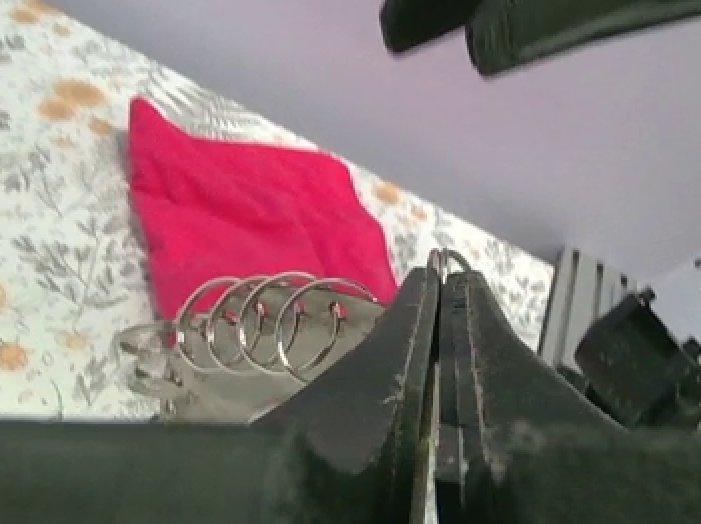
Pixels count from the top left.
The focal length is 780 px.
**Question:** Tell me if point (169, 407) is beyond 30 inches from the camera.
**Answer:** No

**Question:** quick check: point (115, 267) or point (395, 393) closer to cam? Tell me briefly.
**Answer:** Going with point (395, 393).

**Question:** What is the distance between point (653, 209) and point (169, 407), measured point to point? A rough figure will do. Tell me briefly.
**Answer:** Close to 21 inches.

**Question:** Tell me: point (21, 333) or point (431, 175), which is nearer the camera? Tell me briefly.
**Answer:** The closer one is point (21, 333).

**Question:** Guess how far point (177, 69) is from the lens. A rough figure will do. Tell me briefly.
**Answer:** I'd say 35 inches.

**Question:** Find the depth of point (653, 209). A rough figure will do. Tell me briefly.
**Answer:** Depth: 31 inches.

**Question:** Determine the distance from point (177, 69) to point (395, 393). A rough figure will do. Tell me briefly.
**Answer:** I'd say 34 inches.

